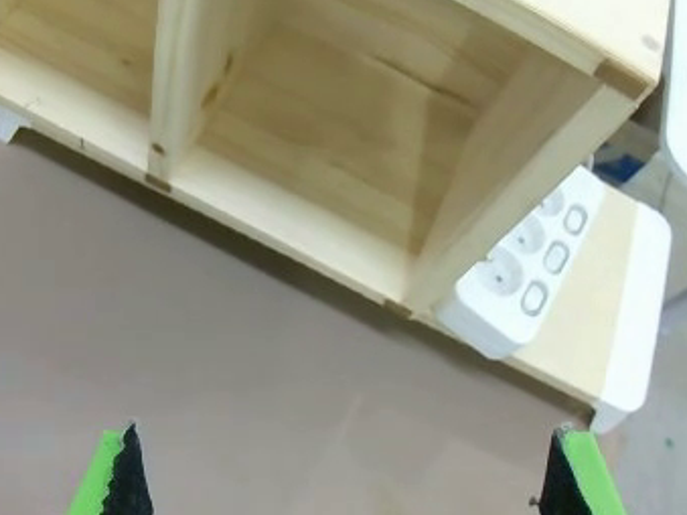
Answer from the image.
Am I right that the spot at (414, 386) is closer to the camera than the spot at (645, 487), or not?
Yes
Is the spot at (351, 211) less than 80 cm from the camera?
Yes
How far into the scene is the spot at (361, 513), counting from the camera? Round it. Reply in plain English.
In this image, the depth of the spot at (361, 513) is roughly 51 cm.
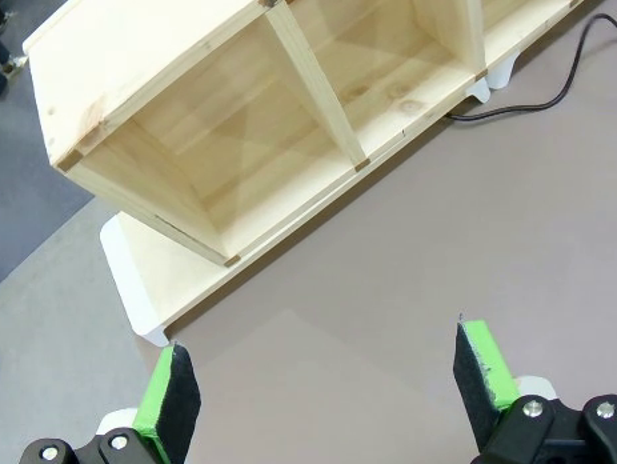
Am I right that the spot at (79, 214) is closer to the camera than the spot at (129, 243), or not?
No
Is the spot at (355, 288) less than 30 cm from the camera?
No
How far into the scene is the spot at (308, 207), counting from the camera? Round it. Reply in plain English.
In this image, the depth of the spot at (308, 207) is roughly 56 cm.
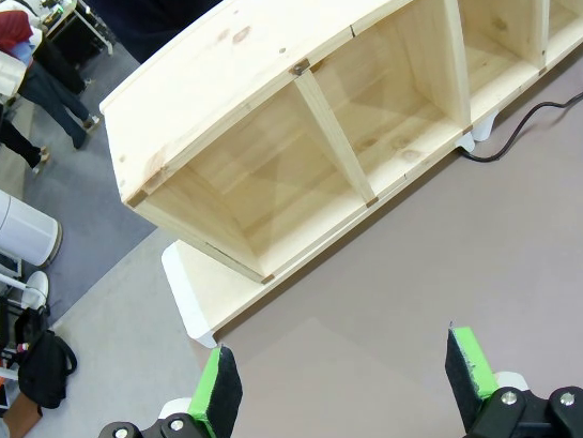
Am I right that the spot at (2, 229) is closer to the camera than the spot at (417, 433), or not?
No
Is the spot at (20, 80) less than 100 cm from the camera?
No
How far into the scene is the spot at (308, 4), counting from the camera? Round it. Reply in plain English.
In this image, the depth of the spot at (308, 4) is roughly 36 cm.
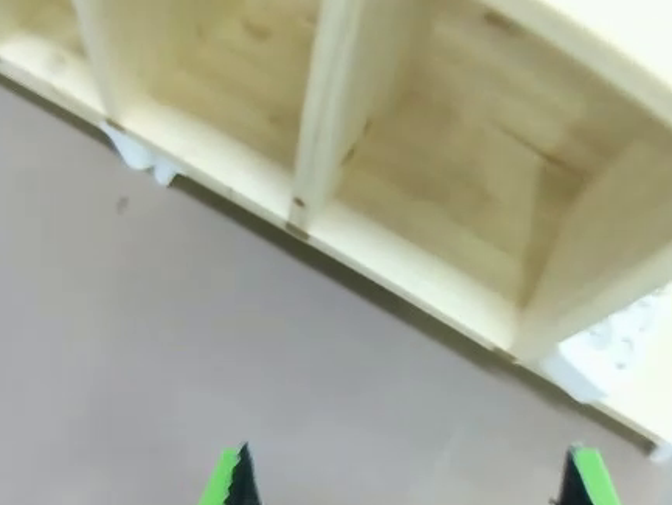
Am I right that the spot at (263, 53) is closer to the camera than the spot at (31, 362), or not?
No
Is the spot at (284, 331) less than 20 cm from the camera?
No
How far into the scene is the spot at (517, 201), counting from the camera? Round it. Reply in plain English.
In this image, the depth of the spot at (517, 201) is roughly 47 cm.
